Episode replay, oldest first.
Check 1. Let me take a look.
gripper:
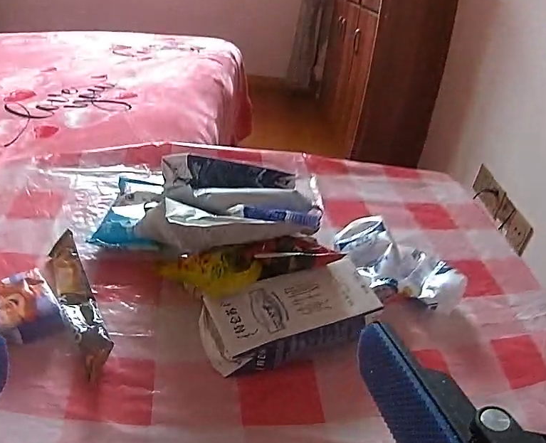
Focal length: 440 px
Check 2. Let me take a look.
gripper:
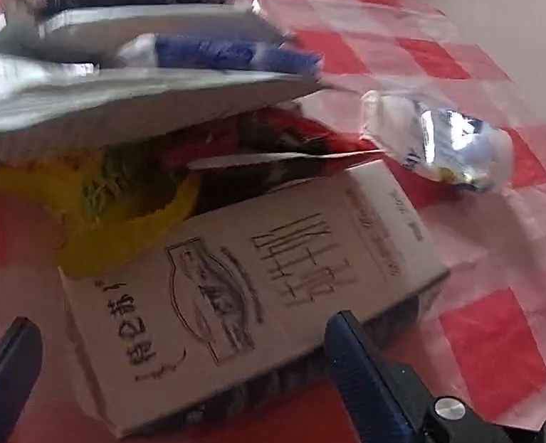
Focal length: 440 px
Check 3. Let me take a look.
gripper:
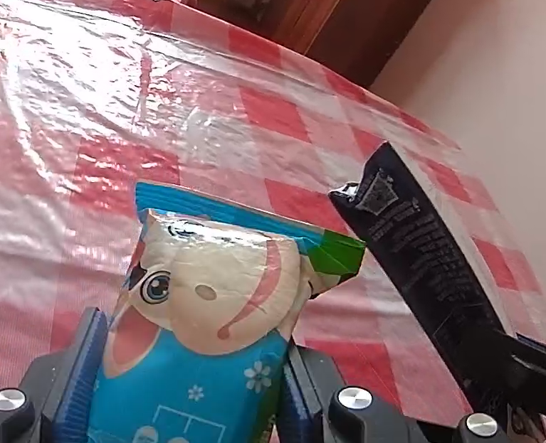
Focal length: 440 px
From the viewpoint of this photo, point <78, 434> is 7.8 centimetres away.
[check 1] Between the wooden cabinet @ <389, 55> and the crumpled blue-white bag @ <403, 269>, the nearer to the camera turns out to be the crumpled blue-white bag.
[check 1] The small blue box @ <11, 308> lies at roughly 26.7 centimetres from the camera.
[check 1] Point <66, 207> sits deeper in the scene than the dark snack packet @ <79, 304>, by 11.3 centimetres.
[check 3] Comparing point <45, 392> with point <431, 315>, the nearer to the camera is point <45, 392>.
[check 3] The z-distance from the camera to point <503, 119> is 102.9 centimetres.
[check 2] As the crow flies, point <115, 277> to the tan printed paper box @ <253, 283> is 4.1 centimetres.
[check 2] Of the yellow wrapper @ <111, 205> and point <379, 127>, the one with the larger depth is point <379, 127>.
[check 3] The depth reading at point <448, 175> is 46.1 centimetres.
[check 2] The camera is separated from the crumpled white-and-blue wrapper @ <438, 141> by 22.8 centimetres.
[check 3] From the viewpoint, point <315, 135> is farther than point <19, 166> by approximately 17.1 centimetres.
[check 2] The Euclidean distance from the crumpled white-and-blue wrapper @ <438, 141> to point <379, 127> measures 3.8 centimetres.
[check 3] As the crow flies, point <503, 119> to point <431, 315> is 109.0 centimetres.
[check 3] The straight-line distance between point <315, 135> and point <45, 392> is 30.4 centimetres.
